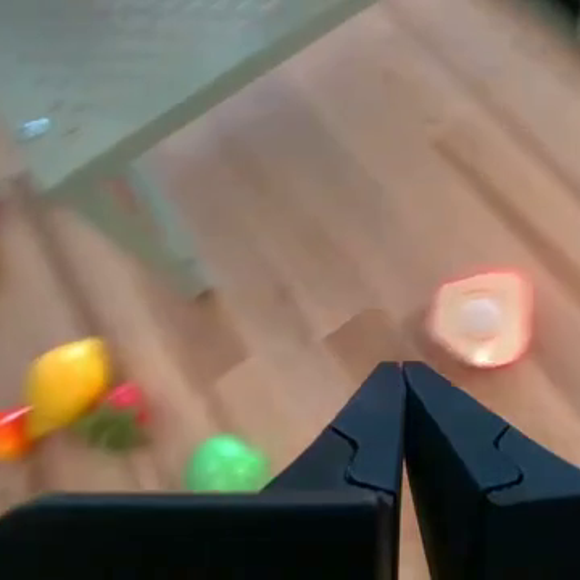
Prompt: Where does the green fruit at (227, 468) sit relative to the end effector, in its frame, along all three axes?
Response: 8.4cm to the left; 13.9cm down; 14.1cm forward

